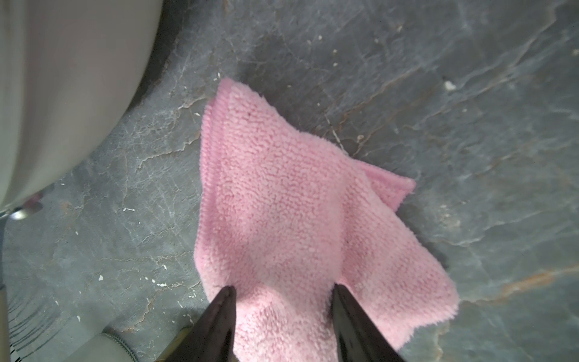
point x=368, y=228 z-depth: 10.0 centimetres
point x=463, y=292 z-depth: 10.8 centimetres
depth to point x=370, y=231: 10.0 centimetres
the pink cloth @ x=275, y=194 depth: 10.0 centimetres
estimated depth of point x=440, y=269: 10.2 centimetres
true distance point x=368, y=228 to the pink cloth @ x=275, y=194: 4.8 centimetres
point x=186, y=24 distance to camera: 11.8 centimetres
viewer distance to point x=300, y=329: 9.0 centimetres
